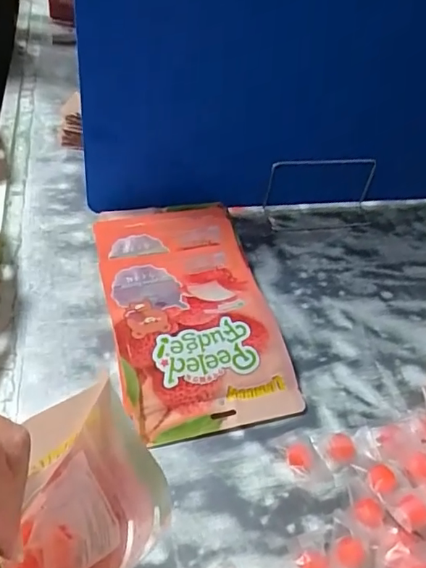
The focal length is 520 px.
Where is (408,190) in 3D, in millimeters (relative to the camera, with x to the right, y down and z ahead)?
(280, -133, 750)

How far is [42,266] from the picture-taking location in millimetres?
586

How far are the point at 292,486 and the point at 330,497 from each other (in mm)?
33

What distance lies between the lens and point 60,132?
80.2 cm

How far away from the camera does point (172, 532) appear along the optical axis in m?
0.384

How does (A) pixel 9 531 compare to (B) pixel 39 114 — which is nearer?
(A) pixel 9 531

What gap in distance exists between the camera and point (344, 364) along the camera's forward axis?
0.526m

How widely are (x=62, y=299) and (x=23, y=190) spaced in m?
0.224

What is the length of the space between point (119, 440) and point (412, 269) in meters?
0.521

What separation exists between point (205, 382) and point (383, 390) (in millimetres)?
178

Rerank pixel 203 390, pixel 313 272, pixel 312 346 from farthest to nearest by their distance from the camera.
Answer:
pixel 313 272 → pixel 312 346 → pixel 203 390

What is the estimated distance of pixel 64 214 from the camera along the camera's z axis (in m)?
0.667

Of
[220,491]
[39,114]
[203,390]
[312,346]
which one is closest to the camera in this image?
[220,491]

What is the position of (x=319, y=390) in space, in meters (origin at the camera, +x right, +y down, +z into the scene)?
(0.103, 0.103, 0.499)

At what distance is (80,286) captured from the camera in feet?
1.869

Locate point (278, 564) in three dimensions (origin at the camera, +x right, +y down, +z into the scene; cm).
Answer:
(4.8, 20.5, 37.8)

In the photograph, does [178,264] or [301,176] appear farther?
[301,176]

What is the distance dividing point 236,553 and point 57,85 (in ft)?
2.799

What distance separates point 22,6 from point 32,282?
964 millimetres

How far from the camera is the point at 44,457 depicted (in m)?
0.218

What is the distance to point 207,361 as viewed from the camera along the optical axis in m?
0.481

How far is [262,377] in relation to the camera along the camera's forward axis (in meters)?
0.482

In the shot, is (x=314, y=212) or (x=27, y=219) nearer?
(x=27, y=219)
